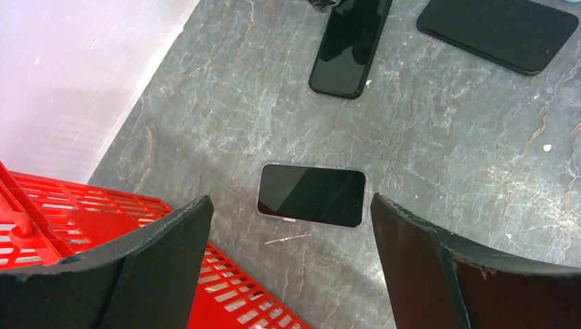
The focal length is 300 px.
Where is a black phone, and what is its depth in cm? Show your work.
Location: (305, 193)
Edge pixels: (309, 220), (314, 167)
Size in the image = sqrt((314 - 309)**2 + (220 - 167)**2) = 53 px
True size ~ 6.9 cm
Distance = focal length * true size / size in the image = 300 * 6.9 / 53 = 39.1 cm
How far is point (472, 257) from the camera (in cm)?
7.4
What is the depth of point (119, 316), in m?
0.070
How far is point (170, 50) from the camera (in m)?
0.535
